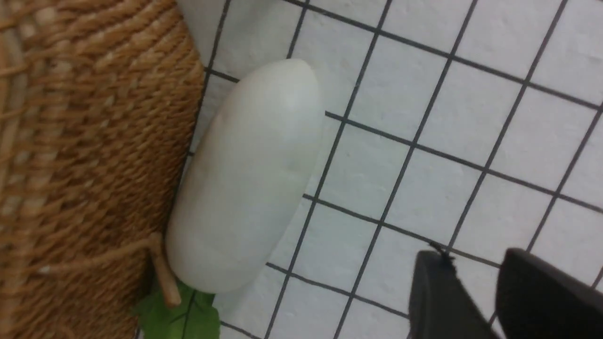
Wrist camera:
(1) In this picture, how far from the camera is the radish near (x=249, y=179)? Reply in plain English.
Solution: Along the camera's viewing axis, the radish near (x=249, y=179) is 194 millimetres out.
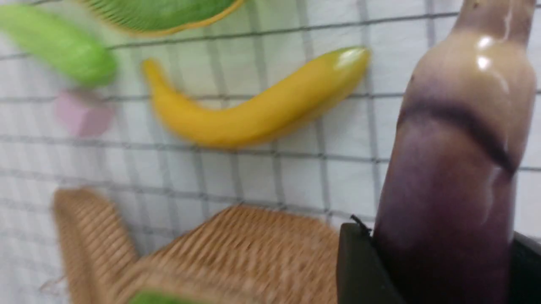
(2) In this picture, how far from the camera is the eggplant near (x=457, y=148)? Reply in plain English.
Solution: Along the camera's viewing axis, the eggplant near (x=457, y=148) is 81 millimetres out.
